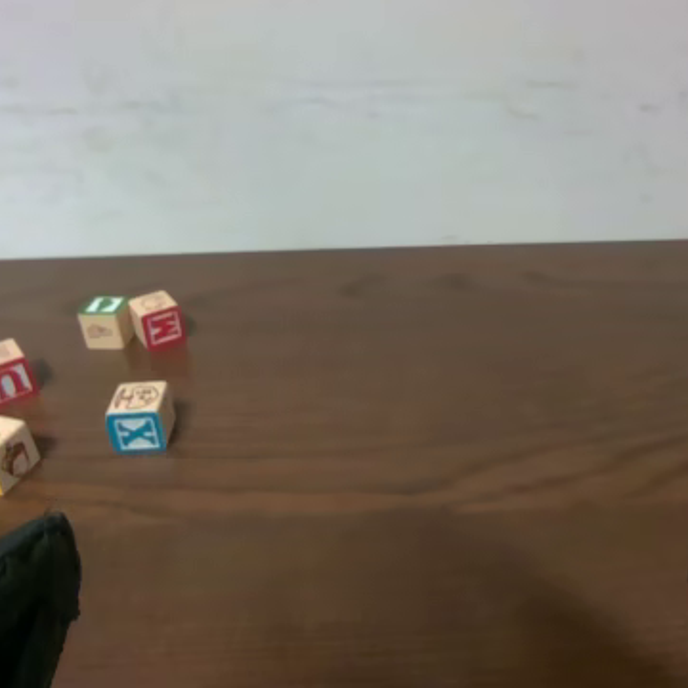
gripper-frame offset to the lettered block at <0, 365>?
240 mm left, 106 mm down and 277 mm forward
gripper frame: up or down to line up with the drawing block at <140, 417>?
down
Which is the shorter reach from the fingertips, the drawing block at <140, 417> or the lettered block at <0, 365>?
the drawing block
